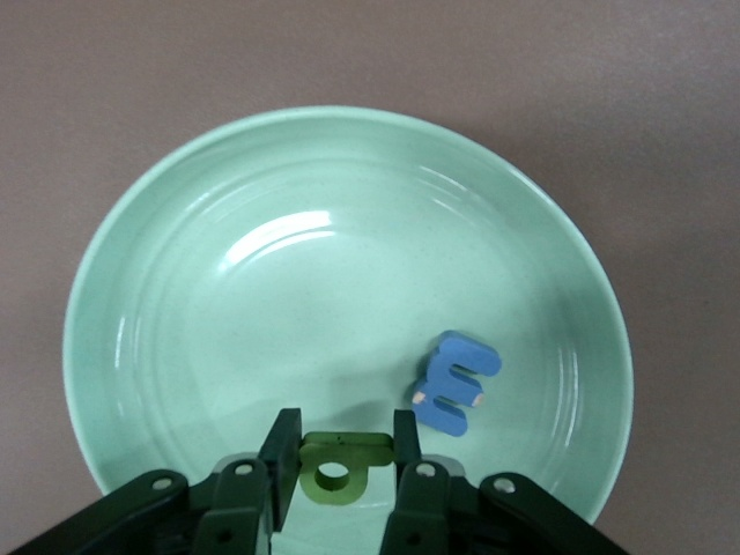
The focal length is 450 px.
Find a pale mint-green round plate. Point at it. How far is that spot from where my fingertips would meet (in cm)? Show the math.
Where the fingertips would meet: at (345, 451), depth ≈ 16.4 cm
Pale mint-green round plate: at (286, 265), depth ≈ 17.0 cm
Forward = object depth - fingertip depth = 17.0 - 16.4 = 0.6 cm
Right of the fingertips ≈ -2.3 cm
Down from the fingertips ≈ -6.9 cm
Straight-line distance = √(forward² + right² + down²) = √(0.6² + (-2.3)² + (-6.9)²) = 7.3 cm
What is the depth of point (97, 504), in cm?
10.2
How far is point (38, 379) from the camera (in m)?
0.197
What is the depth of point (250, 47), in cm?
16.0
